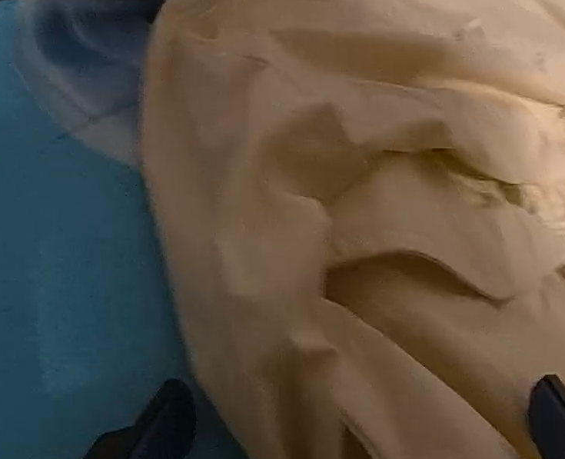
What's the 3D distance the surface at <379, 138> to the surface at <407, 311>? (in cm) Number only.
4.9
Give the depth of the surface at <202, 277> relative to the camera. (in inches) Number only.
4.7
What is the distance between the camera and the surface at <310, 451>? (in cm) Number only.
9.8
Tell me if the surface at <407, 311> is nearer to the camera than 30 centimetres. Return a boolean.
true
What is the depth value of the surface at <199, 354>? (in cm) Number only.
11.8
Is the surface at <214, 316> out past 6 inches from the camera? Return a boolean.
false
